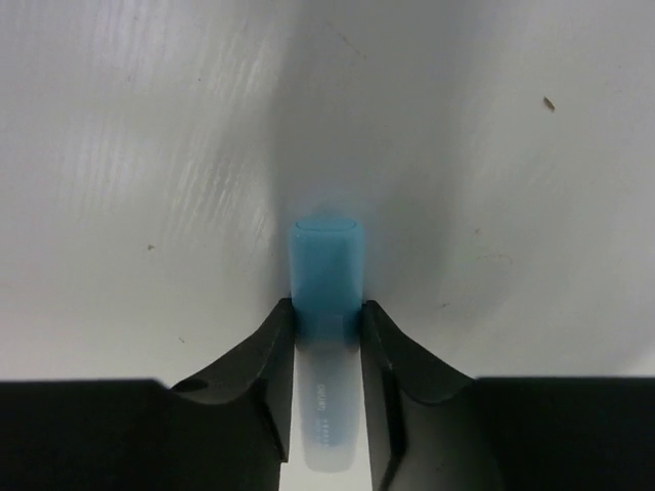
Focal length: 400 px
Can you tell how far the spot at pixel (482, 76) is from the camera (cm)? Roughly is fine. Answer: ~11 centimetres.
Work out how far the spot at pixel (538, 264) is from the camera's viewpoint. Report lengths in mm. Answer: ~136 millimetres.
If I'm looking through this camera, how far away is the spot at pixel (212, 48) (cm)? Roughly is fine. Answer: ~11 centimetres.
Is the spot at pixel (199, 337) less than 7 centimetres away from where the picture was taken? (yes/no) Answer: No.
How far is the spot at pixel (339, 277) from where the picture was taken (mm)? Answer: ~127 millimetres.
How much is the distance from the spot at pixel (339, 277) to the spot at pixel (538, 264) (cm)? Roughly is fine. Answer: ~7 centimetres.
